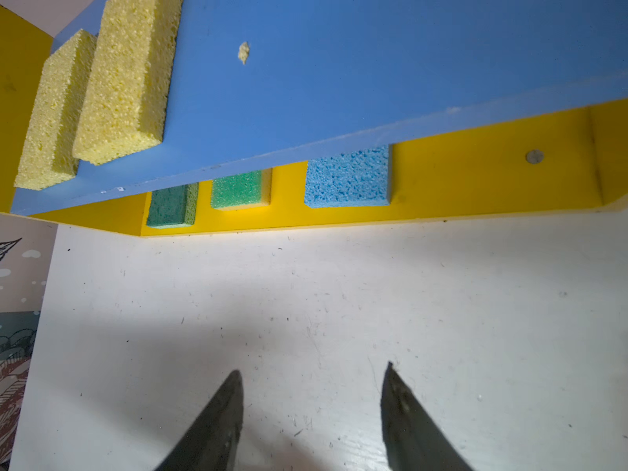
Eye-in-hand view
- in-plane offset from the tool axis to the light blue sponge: 1.2in to the right and 1.0in up
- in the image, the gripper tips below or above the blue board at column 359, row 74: below
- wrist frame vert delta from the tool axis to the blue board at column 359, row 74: 3.7in up
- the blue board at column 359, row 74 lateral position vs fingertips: 0.7in to the right
